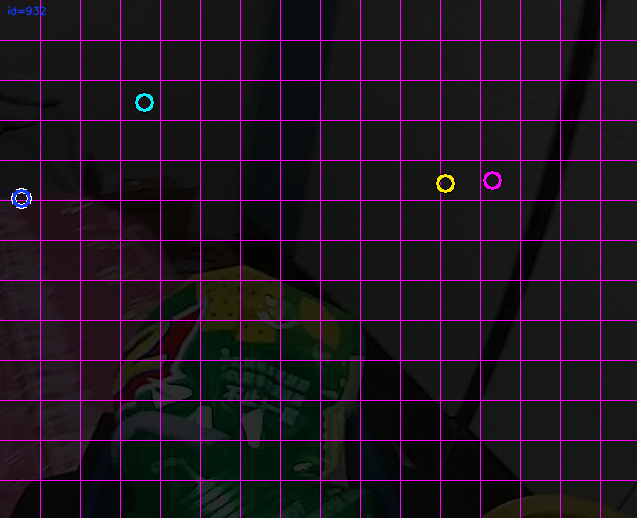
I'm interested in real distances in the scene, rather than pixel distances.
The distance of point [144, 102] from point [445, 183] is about ninety-eight centimetres.
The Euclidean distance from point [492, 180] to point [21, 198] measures eighty-three centimetres.
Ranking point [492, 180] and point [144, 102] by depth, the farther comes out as point [144, 102].
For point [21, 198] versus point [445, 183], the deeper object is point [445, 183].
